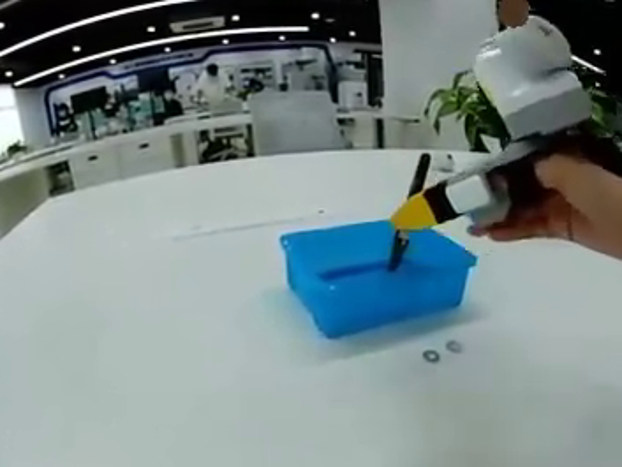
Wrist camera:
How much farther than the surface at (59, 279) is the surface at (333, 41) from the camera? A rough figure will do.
4672 millimeters
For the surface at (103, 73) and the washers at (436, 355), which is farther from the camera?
the surface at (103, 73)
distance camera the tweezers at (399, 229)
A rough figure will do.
303 millimeters
